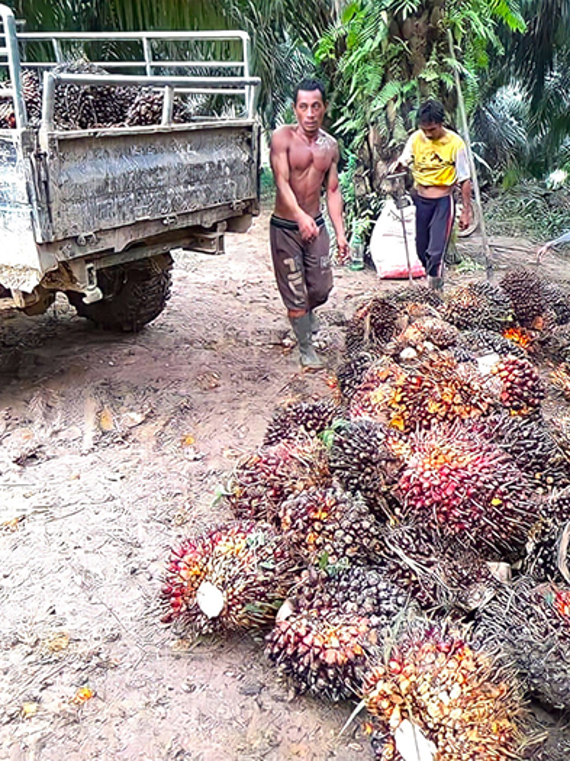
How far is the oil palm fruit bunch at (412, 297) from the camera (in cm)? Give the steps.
Edges: (388, 296), (440, 297)
Actual size ≈ 36.4 cm
Apparent size = sqrt((440 - 388)^2 + (297 - 296)^2) = 52 px
Focal length ≈ 700 px
Distance = focal length * actual size / apparent size = 700 * 36.4 / 52 = 490.0 cm
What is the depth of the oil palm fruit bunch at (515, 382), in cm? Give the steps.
Edges: (518, 356), (518, 415)
Actual size ≈ 27.3 cm
Apparent size = 415 - 356 = 59 px
Distance = focal length * actual size / apparent size = 700 * 27.3 / 59 = 323.9 cm
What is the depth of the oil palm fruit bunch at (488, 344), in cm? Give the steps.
Edges: (460, 331), (525, 355)
Actual size ≈ 38.0 cm
Apparent size = sqrt((525 - 460)^2 + (355 - 331)^2) = 69 px
Distance = focal length * actual size / apparent size = 700 * 38.0 / 69 = 385.5 cm
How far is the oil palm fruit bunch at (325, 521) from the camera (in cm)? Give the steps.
Edges: (279, 527), (381, 528)
Actual size ≈ 35.6 cm
Apparent size = sqrt((381 - 279)^2 + (528 - 527)^2) = 102 px
Distance = focal length * actual size / apparent size = 700 * 35.6 / 102 = 244.3 cm
